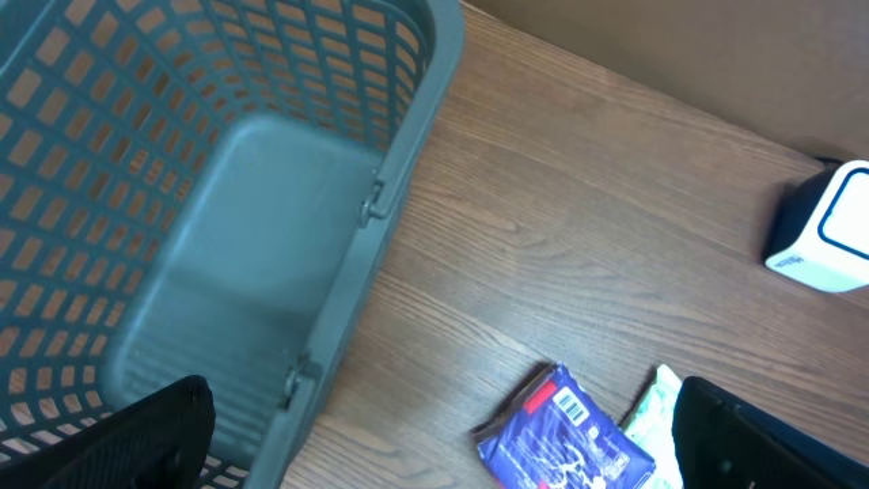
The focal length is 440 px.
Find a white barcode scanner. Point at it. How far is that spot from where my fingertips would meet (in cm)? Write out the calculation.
Where the fingertips would meet: pixel (432, 402), depth ≈ 9.5 cm
White barcode scanner: pixel (816, 251), depth ≈ 46.7 cm
Ahead = object depth - fingertip depth = 46.7 - 9.5 = 37.2 cm
Right of the fingertips ≈ 40.7 cm
Down from the fingertips ≈ -2.8 cm
Straight-line distance = √(ahead² + right² + down²) = √(37.2² + 40.7² + (-2.8)²) = 55.2 cm
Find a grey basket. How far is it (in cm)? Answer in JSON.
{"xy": [215, 122], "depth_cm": 50.0}
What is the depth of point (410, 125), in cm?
22.3
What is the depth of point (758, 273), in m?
0.521
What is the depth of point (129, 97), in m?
0.382
